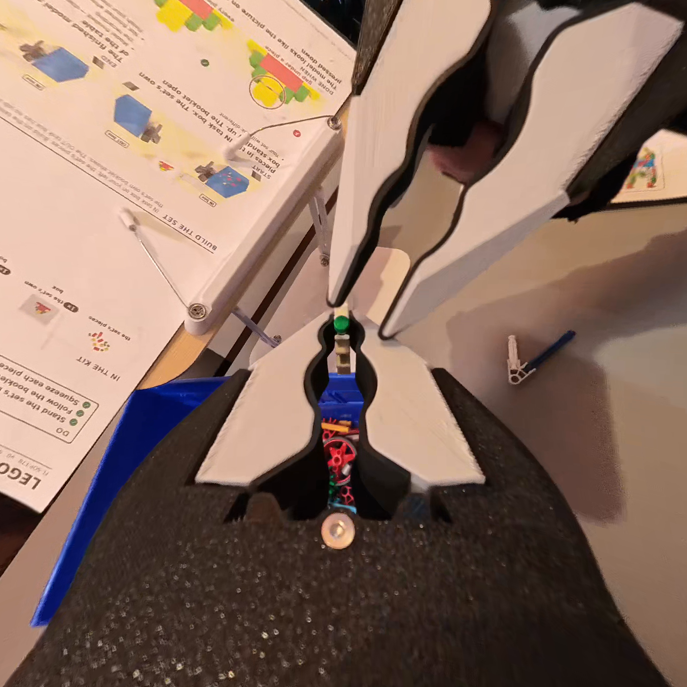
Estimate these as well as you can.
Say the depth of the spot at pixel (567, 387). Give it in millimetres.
It's roughly 243 mm from the lens.

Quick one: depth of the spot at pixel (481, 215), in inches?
The depth is 3.3 in.

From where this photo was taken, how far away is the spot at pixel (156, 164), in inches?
8.7 in or so.

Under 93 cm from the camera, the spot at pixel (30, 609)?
Yep.

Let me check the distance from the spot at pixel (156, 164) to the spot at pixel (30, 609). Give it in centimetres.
Roughly 58.0 cm.

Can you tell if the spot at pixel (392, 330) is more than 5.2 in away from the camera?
Nope.

